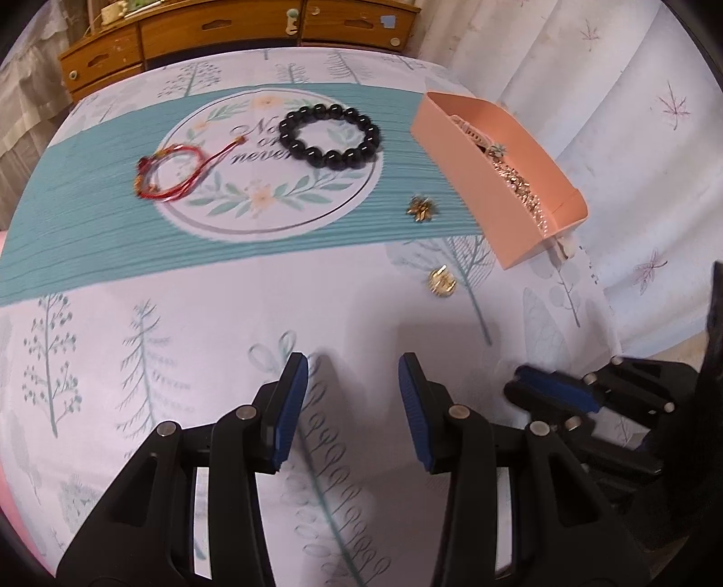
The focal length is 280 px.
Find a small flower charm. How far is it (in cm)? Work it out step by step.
Location: (443, 284)
Opposite edges: (434, 270), (449, 295)
Size in the image = sqrt((449 - 434)**2 + (295 - 270)**2) = 29 px
Physical size ~ 2.0 cm
Depth = focal length * physical size / size in the image = 280 * 2.0 / 29 = 19.3 cm
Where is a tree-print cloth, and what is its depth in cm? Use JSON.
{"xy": [134, 320], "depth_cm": 12.9}
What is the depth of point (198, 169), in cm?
17.2
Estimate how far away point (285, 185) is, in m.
0.189
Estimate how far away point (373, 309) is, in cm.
16.4
